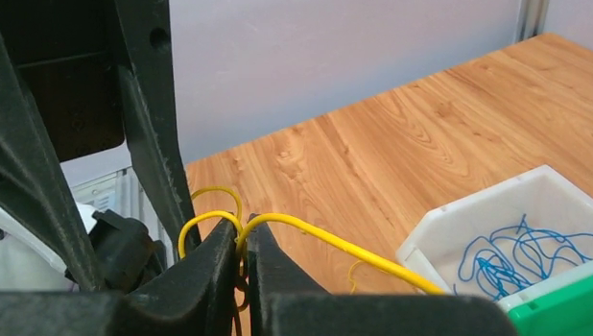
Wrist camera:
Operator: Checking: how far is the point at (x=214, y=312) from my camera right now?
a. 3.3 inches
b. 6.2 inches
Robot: a. 3.3 inches
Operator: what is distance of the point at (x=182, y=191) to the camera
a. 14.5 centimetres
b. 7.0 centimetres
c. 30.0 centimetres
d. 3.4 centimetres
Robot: a. 14.5 centimetres
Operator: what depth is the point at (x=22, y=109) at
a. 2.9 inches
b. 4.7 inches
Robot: b. 4.7 inches
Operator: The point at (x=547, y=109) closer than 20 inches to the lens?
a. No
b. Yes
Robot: a. No
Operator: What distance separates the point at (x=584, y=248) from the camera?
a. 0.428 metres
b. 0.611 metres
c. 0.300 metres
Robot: a. 0.428 metres
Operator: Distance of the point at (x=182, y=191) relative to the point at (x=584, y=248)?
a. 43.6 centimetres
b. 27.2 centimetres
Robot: a. 43.6 centimetres
